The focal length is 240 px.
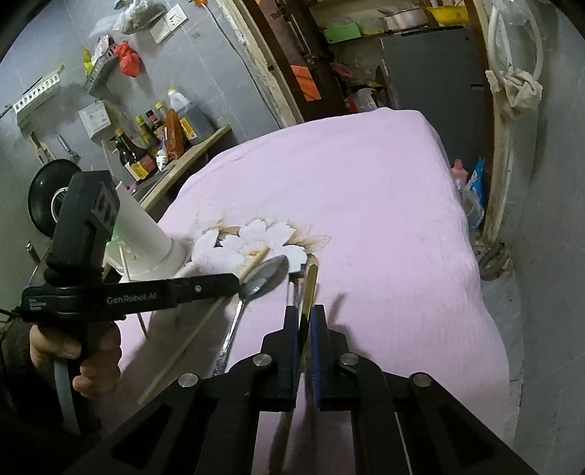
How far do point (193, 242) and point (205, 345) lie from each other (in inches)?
6.53

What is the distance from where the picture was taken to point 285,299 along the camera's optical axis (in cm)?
17.4

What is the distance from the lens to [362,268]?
0.559 feet

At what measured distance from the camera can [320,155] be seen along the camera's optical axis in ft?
1.042

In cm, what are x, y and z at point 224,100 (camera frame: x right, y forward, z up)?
(-24.6, 73.2, 49.7)

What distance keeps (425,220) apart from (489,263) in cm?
91.2

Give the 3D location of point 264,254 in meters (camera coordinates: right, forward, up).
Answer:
(-0.026, 0.226, -0.016)

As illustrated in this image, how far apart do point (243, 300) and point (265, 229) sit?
0.291 feet

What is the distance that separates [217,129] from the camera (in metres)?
0.834

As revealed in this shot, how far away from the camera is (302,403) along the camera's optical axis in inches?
4.40

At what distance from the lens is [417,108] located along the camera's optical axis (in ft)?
2.714

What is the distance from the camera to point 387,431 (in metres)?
0.041

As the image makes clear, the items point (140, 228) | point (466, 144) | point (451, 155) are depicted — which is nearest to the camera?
point (140, 228)

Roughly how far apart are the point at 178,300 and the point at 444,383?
16.6 centimetres

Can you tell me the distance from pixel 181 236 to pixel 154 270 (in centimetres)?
7.3

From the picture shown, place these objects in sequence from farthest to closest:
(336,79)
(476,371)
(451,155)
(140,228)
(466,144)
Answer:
(336,79) > (451,155) > (466,144) > (140,228) > (476,371)

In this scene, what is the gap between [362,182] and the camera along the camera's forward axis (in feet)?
0.796

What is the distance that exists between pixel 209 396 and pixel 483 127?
4.185ft

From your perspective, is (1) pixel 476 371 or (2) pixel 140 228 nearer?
(1) pixel 476 371

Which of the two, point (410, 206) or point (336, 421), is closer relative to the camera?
point (336, 421)

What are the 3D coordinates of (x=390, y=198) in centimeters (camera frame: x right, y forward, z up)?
(9.3, 21.0, 3.8)

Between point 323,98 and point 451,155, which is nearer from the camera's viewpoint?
point 451,155

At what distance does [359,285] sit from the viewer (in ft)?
0.527
